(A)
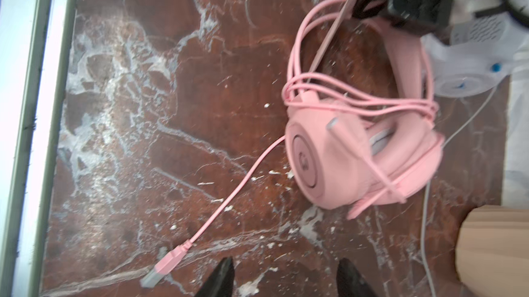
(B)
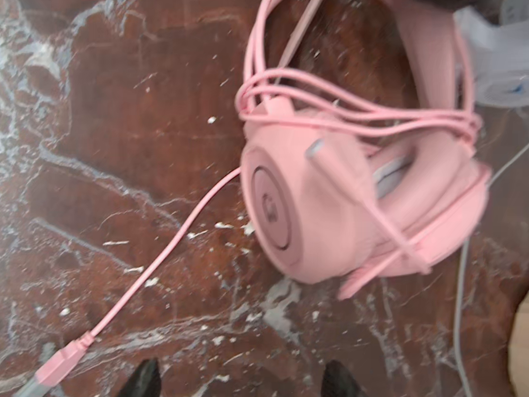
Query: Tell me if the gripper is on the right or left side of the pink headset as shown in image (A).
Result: left
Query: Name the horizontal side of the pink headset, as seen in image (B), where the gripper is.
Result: left
